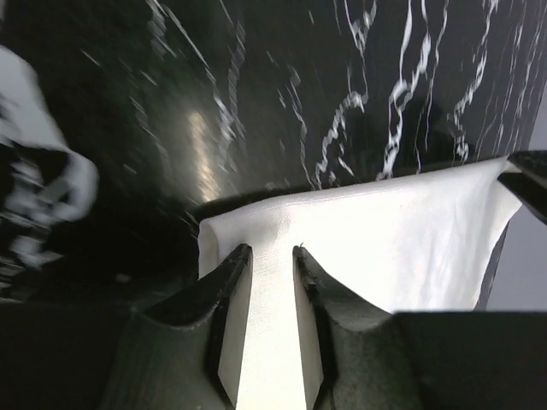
As far as I can tell, the surface at (194, 330) is 0.061 metres from the camera.
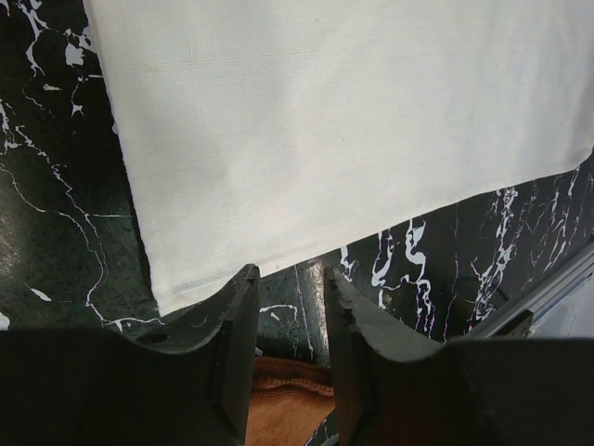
As far as I can tell, the surface at (367, 374) is 0.073 metres from the camera.
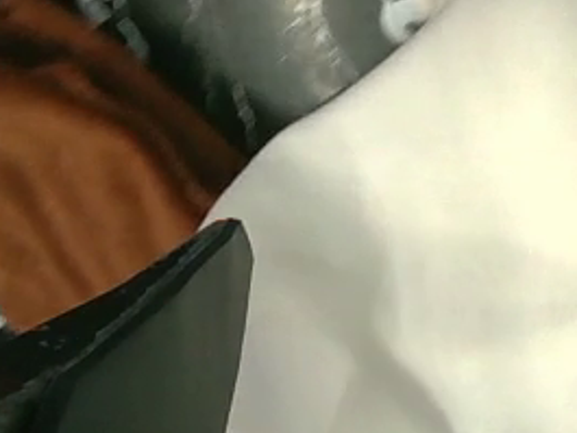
As far as I can tell, the surface at (64, 327) is 0.105 metres from the camera.
